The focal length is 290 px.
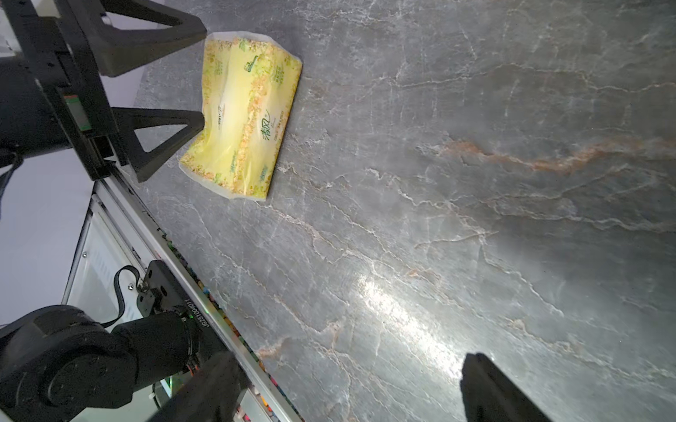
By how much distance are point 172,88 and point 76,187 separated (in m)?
0.233

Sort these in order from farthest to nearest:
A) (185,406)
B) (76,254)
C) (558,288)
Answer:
1. (76,254)
2. (558,288)
3. (185,406)

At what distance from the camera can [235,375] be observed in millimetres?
94

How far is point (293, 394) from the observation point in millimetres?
258

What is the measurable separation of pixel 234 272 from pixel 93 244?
1.067 ft

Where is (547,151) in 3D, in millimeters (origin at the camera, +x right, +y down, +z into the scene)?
(122, -32, 167)

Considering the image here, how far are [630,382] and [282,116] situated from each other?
280 millimetres

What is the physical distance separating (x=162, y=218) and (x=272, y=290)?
197mm

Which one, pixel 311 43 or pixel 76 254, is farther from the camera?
pixel 76 254

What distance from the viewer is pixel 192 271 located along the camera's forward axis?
1.125 feet

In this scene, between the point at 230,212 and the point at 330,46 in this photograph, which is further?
the point at 230,212

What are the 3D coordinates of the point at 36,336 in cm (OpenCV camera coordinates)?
(-23.0, 8.9, 23.0)

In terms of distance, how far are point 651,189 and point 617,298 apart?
0.055m

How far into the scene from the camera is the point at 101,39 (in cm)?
15.6

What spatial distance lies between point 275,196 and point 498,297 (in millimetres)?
193

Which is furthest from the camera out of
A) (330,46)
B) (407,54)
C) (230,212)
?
(230,212)

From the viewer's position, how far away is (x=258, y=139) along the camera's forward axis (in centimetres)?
25.5

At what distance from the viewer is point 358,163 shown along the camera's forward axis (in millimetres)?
230

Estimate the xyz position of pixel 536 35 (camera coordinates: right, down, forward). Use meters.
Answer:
(0.118, -0.098, 0.171)

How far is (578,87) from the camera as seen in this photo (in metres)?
0.161

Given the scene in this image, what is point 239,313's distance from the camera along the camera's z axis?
0.295 m

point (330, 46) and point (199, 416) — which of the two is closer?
point (199, 416)

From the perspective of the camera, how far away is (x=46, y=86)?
6.17 inches
